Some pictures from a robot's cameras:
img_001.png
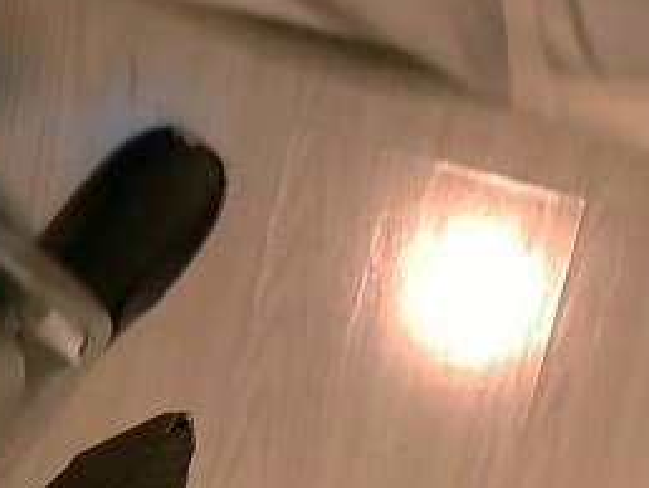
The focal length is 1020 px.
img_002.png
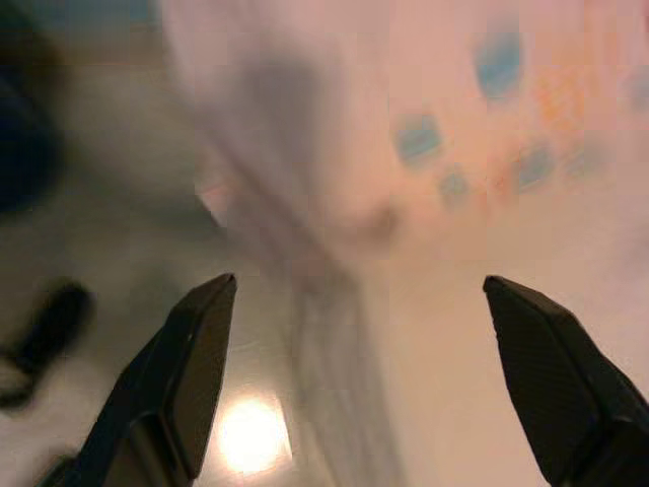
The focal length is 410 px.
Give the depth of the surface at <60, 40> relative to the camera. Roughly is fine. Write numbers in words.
eighty-one centimetres
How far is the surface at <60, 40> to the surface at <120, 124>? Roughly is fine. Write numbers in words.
nineteen centimetres
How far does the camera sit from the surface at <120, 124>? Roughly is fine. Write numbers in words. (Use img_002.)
eighty-four centimetres
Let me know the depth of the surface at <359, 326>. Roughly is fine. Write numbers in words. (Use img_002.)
twenty-nine centimetres
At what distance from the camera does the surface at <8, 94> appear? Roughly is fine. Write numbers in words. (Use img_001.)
sixty centimetres
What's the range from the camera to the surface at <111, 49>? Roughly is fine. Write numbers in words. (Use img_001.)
sixty centimetres
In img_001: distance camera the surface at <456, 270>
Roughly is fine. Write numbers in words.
sixty-four centimetres
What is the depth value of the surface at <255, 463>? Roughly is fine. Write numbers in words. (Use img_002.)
sixty-six centimetres
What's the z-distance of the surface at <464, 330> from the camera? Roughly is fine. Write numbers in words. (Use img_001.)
sixty-four centimetres
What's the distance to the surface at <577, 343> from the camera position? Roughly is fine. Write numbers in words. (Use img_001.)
sixty-five centimetres
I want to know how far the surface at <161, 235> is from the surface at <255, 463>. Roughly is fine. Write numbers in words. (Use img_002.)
forty-six centimetres
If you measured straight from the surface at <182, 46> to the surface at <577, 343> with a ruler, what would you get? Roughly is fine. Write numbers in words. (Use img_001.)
thirty-one centimetres
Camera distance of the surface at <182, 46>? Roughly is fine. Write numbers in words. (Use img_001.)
sixty centimetres
